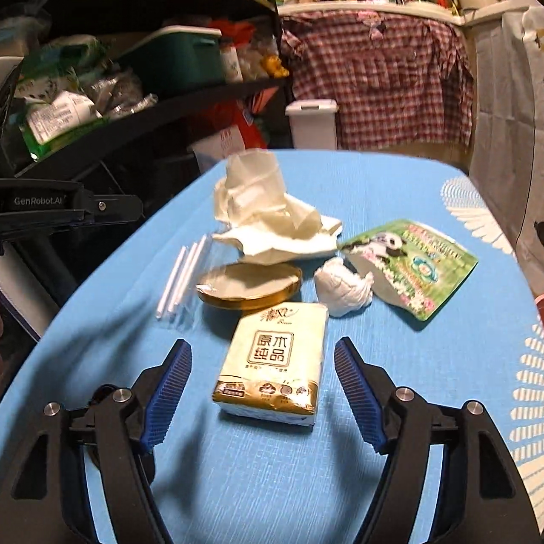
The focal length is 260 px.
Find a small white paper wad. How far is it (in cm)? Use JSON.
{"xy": [342, 290], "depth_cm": 16.8}
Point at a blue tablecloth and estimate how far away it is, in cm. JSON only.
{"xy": [347, 475], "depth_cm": 10.2}
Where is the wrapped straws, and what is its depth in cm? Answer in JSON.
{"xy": [181, 278], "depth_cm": 21.7}
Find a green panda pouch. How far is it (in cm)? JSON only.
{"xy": [411, 259], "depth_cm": 18.3}
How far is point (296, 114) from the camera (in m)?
0.812
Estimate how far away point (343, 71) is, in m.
0.788
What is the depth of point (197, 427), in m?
0.135
